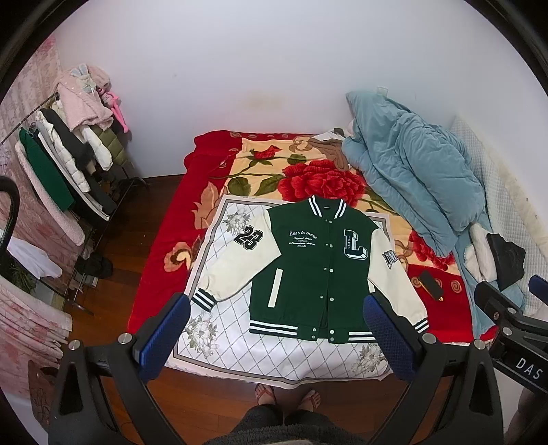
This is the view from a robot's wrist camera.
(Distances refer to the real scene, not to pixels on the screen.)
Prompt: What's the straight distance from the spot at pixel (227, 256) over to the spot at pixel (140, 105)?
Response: I get 128.9 centimeters.

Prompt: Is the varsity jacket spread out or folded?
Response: Spread out flat

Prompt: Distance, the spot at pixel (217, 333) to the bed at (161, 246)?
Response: They're about 44.6 centimeters apart.

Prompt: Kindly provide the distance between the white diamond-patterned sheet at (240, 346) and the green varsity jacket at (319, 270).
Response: I'd say 37.4 centimeters.

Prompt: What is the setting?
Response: It is a bedroom with a bed, a clothes rack and a wooden floor.

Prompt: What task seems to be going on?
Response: Handling or folding a jacket

